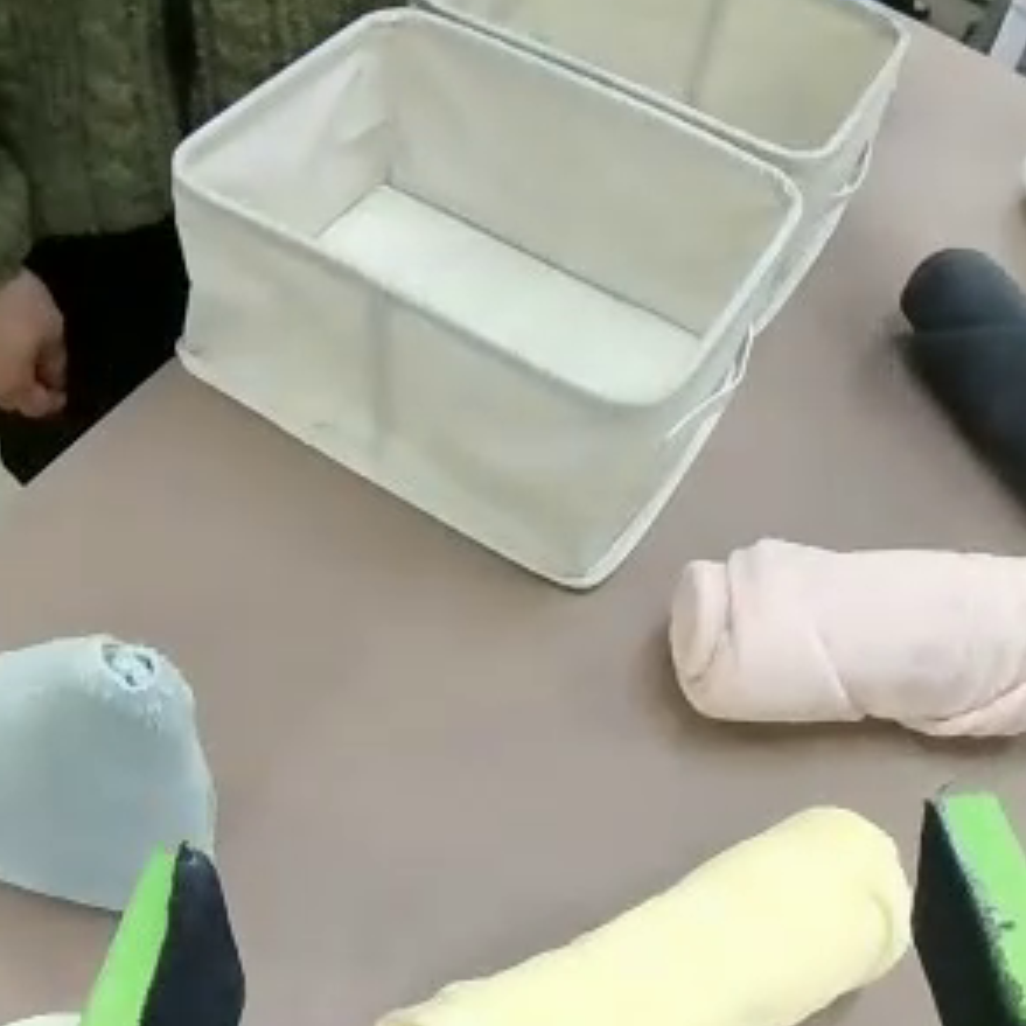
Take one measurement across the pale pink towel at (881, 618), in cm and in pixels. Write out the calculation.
Real size ≈ 8.0 cm
Endpoints: (875, 715), (886, 551)
Size in the image = √((886 − 875)² + (715 − 551)²) = 164 px
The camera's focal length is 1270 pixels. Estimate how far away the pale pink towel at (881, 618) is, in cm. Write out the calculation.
Distance from the camera = focal length × real size ÷ size in the image = 1270 × 8.0 ÷ 164 = 62.0 cm
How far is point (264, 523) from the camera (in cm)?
65.4
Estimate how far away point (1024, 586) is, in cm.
58.7
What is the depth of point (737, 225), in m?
0.699
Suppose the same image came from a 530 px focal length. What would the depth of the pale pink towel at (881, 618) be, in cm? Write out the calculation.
Distance from the camera = focal length × real size ÷ size in the image = 530 × 8.0 ÷ 164 = 25.9 cm
